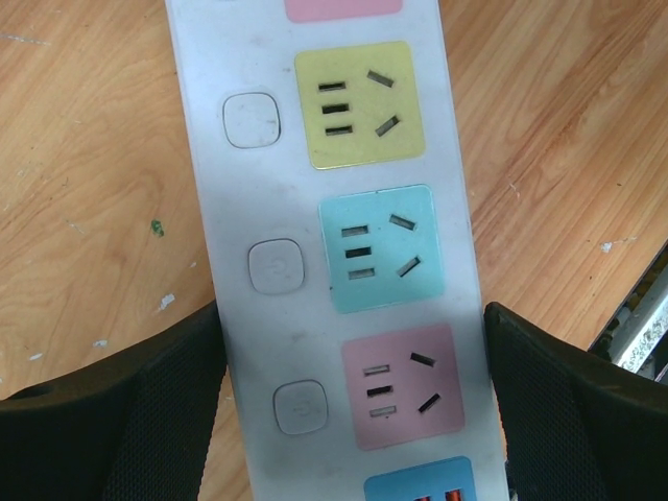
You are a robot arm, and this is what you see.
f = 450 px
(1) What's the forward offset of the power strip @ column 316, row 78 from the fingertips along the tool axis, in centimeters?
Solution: ~3.7 centimeters.
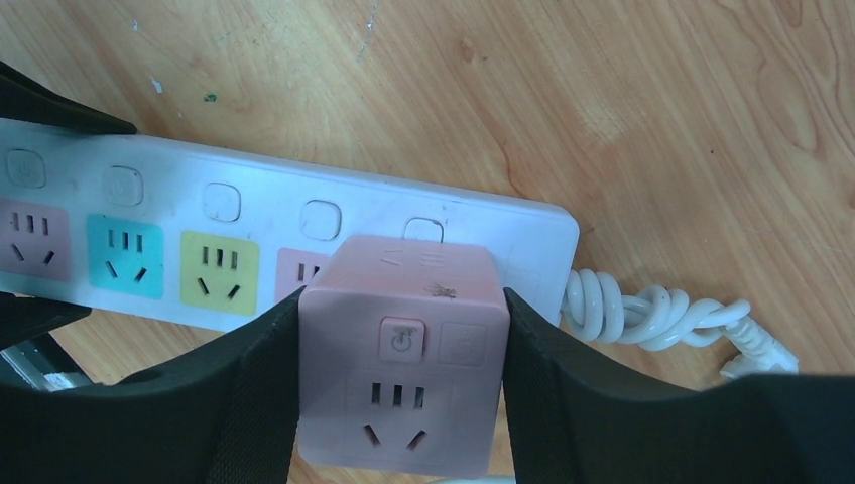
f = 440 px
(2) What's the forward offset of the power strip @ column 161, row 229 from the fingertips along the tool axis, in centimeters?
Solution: ~3.8 centimeters.
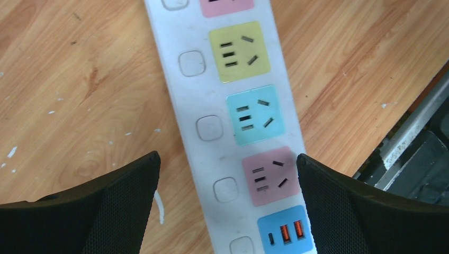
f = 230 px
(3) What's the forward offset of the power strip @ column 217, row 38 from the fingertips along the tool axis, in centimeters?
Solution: ~5.4 centimeters.
